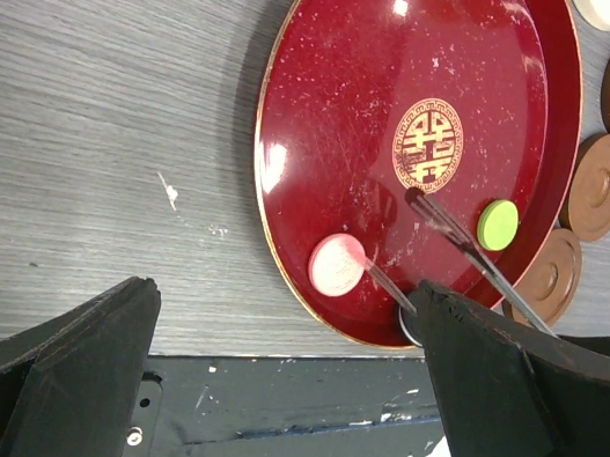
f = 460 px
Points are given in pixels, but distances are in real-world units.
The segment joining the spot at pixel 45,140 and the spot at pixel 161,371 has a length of 15 cm.
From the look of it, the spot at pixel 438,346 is 13 cm from the camera.
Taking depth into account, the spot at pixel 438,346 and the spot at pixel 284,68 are 19 cm apart.
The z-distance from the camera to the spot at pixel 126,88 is 23 cm.
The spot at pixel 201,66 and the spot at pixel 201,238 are 10 cm apart.
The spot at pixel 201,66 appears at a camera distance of 25 cm.
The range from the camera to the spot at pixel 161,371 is 28 cm.
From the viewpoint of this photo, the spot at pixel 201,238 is 27 cm away.
